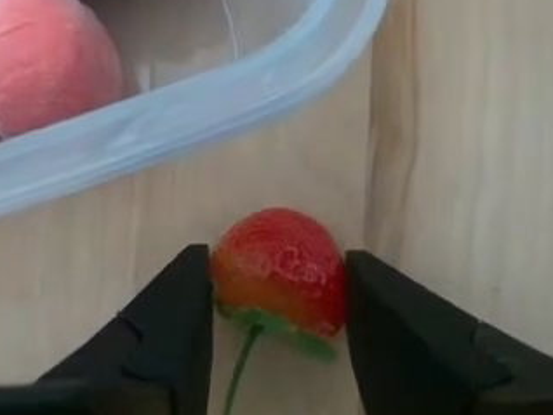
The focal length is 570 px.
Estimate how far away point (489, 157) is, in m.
0.114
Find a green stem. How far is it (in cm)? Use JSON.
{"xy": [254, 330], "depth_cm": 10.1}
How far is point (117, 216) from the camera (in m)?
0.119
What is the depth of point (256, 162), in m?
0.118
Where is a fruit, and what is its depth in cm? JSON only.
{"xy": [277, 263], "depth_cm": 9.7}
